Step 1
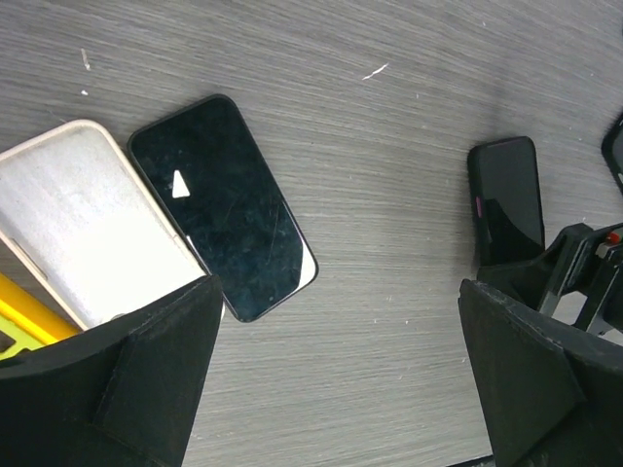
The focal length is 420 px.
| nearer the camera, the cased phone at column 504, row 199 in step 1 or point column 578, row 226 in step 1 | Point column 578, row 226 in step 1. |
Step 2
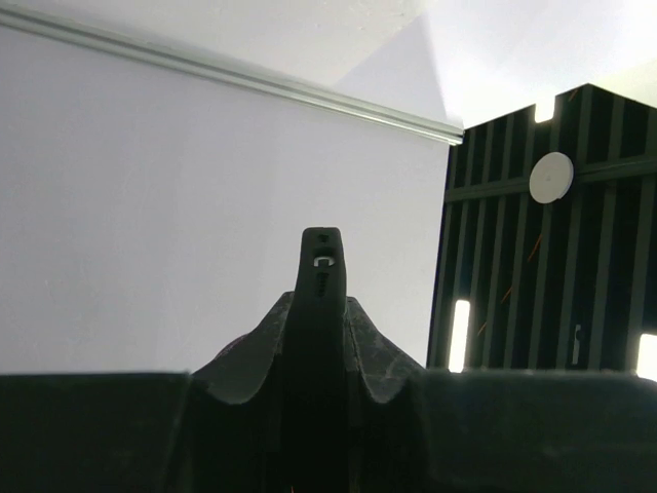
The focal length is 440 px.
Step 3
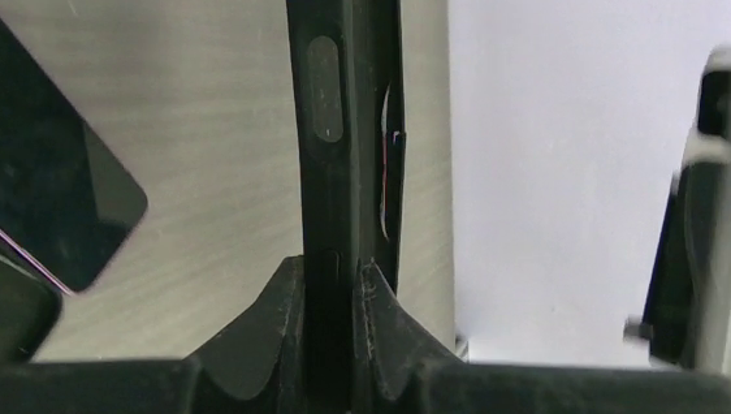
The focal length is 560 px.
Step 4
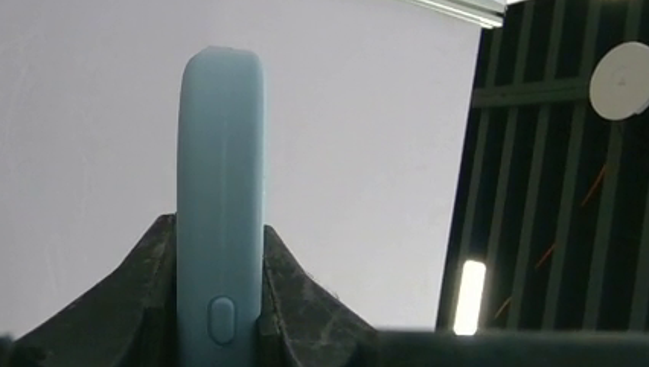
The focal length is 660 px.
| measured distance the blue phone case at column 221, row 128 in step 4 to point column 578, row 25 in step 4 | 260.2 cm. |
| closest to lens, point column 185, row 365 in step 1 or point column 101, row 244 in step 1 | Point column 185, row 365 in step 1. |
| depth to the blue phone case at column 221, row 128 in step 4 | 9.6 cm. |
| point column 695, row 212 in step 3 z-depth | 26.7 cm. |
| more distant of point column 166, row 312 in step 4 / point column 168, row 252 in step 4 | Point column 168, row 252 in step 4. |
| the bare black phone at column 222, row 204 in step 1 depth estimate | 28.3 cm. |
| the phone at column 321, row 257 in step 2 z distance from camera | 12.5 cm. |
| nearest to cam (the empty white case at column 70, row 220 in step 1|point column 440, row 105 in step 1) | The empty white case at column 70, row 220 in step 1. |
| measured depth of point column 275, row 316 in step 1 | 32.5 cm. |
